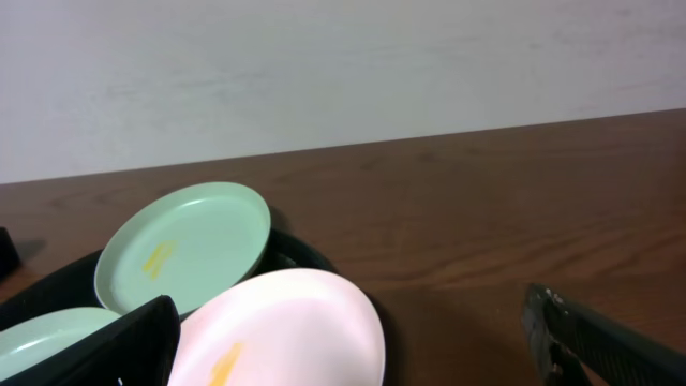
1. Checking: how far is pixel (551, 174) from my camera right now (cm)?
approximately 44.9 cm
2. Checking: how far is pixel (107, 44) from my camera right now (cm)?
approximately 53.8 cm
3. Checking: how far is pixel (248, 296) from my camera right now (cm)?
approximately 29.9 cm
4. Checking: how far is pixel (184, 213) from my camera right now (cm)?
approximately 42.3 cm
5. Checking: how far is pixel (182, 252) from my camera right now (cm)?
approximately 37.9 cm
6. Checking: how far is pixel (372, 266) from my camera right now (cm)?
approximately 34.8 cm
